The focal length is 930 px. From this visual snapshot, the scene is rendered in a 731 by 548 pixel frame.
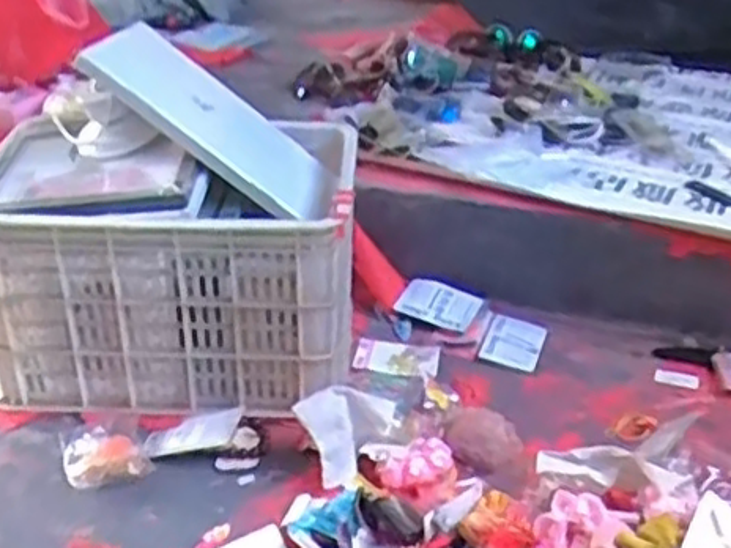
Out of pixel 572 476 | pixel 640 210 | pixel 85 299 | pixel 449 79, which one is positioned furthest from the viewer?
pixel 449 79

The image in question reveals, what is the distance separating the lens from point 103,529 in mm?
1123

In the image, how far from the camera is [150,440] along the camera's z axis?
127.0cm

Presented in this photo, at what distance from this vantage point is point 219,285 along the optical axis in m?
1.24

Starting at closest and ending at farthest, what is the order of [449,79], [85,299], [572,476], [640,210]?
[572,476] → [85,299] → [640,210] → [449,79]

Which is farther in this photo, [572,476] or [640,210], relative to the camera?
[640,210]

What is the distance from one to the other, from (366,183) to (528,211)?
0.931 ft

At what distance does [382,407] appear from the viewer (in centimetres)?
123.7

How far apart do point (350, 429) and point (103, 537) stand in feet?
1.07

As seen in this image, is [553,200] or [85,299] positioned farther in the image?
[553,200]

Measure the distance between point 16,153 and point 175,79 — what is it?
0.26 m

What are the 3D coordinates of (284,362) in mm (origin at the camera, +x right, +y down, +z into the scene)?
(-112, 123, 1290)

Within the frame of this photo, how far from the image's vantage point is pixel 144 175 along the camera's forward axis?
1272 mm

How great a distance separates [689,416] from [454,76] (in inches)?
42.83

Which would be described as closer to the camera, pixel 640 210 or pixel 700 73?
pixel 640 210

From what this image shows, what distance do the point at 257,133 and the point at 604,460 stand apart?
0.72 metres

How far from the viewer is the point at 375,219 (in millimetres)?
1629

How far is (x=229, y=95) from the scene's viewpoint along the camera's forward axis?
1.42m

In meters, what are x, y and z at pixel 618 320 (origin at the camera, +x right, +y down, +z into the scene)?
(0.424, 0.078, 1.557)

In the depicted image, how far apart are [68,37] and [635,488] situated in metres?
1.40

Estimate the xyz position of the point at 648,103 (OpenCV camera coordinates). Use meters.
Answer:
(0.632, -0.382, 2.072)

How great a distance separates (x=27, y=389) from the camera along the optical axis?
1323 mm

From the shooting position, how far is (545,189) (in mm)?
1565
